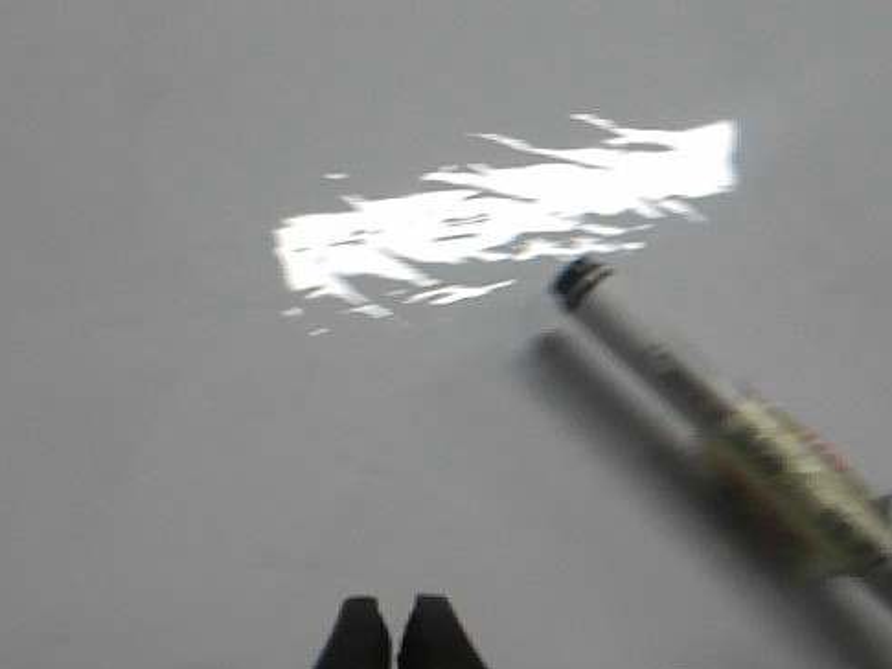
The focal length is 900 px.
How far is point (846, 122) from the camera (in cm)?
27.6
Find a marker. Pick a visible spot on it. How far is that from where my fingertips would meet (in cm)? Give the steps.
Where the fingertips would meet: at (391, 662), depth ≈ 11.6 cm
Marker: at (791, 478), depth ≈ 20.9 cm
Ahead = object depth − fingertip depth = 20.9 − 11.6 = 9.3 cm
Right of the fingertips ≈ 9.1 cm
Down from the fingertips ≈ -1.6 cm
Straight-line distance = √(ahead² + right² + down²) = √(9.3² + 9.1² + (-1.6)²) = 13.1 cm
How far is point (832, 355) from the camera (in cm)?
25.0
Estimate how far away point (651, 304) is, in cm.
25.1
